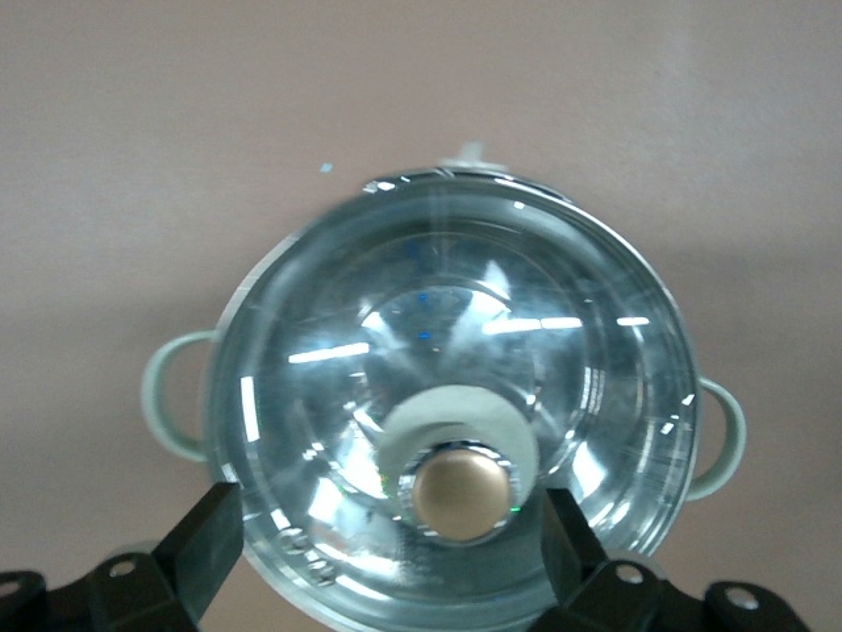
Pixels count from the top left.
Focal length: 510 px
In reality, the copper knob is 3.7 cm wide.
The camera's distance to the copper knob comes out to 19.0 cm.
